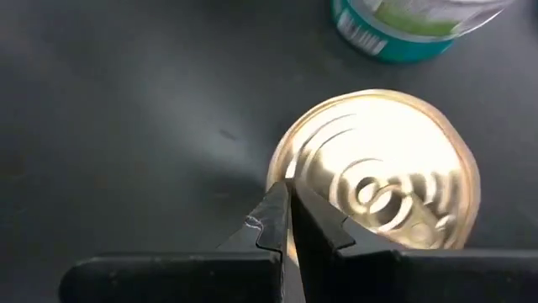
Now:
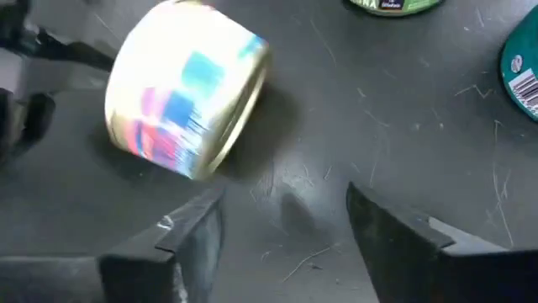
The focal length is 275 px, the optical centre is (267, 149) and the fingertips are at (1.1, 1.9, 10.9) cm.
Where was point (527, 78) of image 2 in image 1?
[346, 18]
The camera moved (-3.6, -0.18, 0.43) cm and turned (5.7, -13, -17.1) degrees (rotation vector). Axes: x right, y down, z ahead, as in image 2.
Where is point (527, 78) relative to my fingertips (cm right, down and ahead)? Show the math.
Same point in image 1: (346, 18)
Lens distortion: small
Without the rotation = (346, 18) rotated by (-5.7, 13, 17.1) degrees = (449, 78)
Parallax in x = 449 - 527 = -78 px
Pixels from centre = 449 - 267 = 182 px
Depth = (focal length * move right - pixels from centre * move ahead) / parallax = (275 * (-3.6) - 182 * 0.43) / (-78) = (-990 - 78.26) / (-78) = -1068.26 / (-78) = 13.7 cm
Right of the camera: about 13.1 cm
Down from the camera: about -3.5 cm
From the fingertips = (right, down, depth) - fingertips = (13.1, -3.5, 13.7) - (1.1, 1.9, 10.9) = (12.0, -5.4, 2.8) cm
Is that point where the fingertips would close? no
